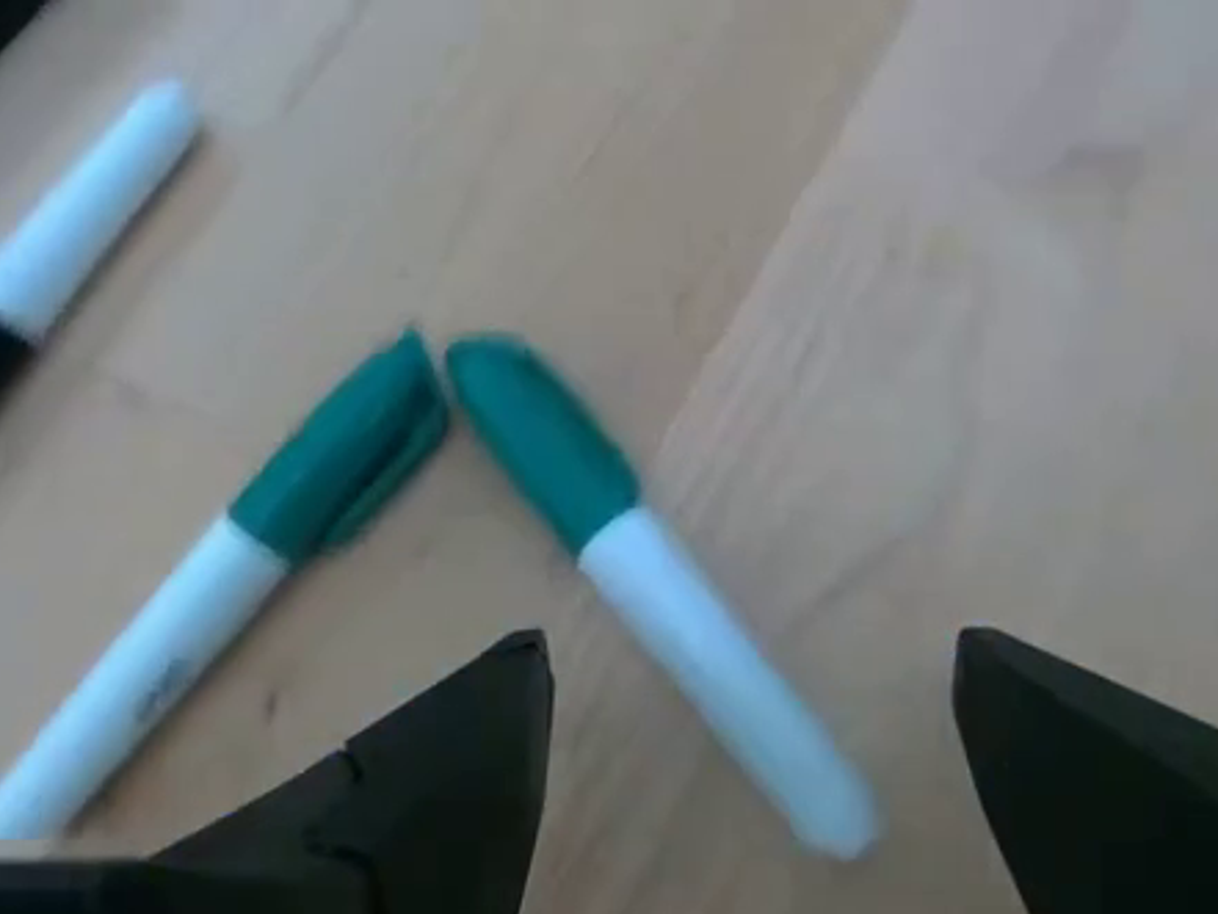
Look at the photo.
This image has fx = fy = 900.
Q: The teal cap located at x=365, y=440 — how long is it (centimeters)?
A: 3.6 centimeters
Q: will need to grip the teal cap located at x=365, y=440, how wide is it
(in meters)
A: 0.016 meters
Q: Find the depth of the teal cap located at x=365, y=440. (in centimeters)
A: 13.3 centimeters
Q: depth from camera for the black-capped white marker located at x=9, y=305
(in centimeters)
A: 15.0 centimeters
